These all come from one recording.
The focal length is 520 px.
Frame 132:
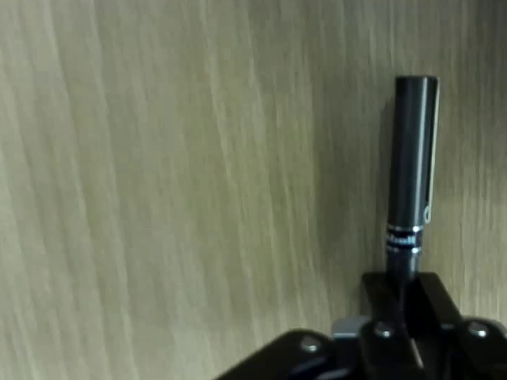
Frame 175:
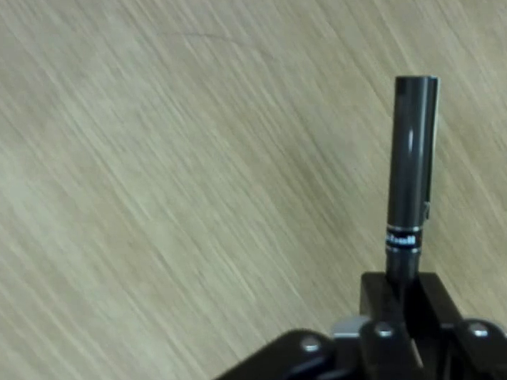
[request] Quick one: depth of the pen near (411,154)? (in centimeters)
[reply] Around 14.6 cm
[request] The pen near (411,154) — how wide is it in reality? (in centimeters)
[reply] Around 1.2 cm
